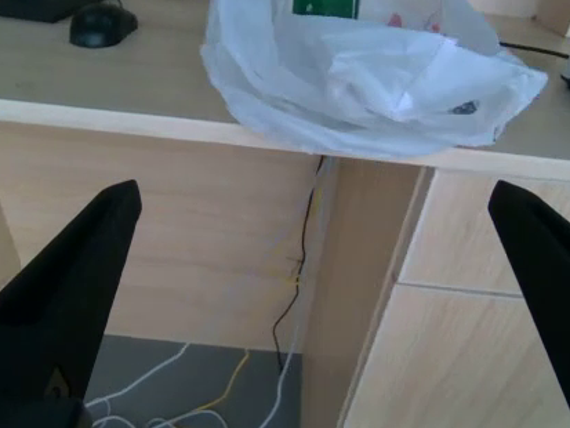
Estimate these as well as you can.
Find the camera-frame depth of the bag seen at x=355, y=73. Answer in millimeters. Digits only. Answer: 216
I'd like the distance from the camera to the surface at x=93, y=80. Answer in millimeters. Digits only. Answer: 385
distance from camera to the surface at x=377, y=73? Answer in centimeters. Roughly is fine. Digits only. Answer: 22
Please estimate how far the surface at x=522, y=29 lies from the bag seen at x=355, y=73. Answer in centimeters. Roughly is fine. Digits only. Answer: 58
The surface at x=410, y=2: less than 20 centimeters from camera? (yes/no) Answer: No
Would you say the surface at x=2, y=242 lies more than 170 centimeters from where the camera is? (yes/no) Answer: No
